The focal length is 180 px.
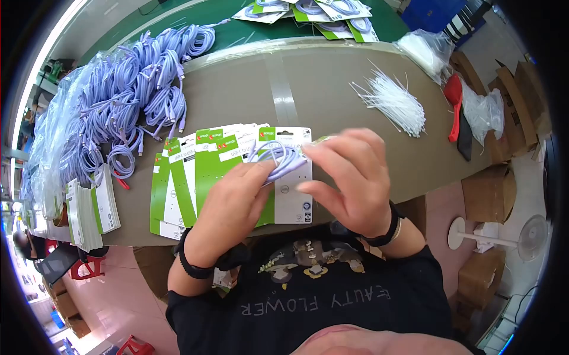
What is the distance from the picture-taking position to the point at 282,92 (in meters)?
0.347

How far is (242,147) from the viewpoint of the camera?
0.333 metres

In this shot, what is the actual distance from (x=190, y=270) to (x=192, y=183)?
0.604 feet

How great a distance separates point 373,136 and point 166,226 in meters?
0.397

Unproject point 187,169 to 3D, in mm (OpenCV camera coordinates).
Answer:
(-183, -23, 330)

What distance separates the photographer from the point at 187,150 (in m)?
0.332

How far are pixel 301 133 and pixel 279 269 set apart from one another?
0.813 feet

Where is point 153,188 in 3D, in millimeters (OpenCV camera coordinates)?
(-276, 16, 328)

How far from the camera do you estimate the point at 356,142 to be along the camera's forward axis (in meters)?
0.147

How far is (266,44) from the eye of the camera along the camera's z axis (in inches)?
14.17

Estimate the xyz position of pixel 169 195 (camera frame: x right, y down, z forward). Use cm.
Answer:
(-22.9, 3.0, 32.6)

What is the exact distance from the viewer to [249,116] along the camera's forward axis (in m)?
0.356

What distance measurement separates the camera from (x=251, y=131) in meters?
0.337

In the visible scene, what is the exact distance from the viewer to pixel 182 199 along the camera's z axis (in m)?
0.323

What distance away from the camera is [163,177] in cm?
32.9

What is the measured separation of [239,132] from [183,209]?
7.44 inches

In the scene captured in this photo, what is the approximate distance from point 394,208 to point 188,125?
1.528ft

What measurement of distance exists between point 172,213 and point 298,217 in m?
0.255

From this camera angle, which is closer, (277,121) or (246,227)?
(246,227)
